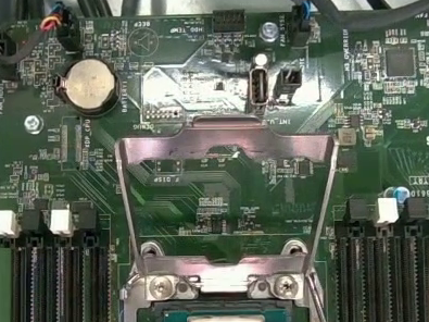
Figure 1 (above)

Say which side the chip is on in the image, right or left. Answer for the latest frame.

Right

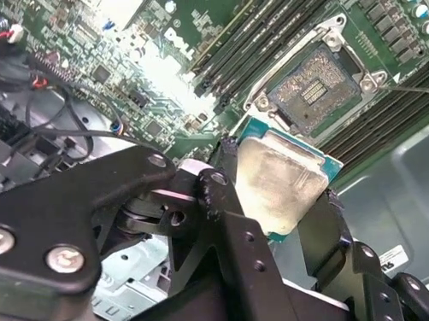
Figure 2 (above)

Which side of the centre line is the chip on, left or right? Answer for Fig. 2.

Right

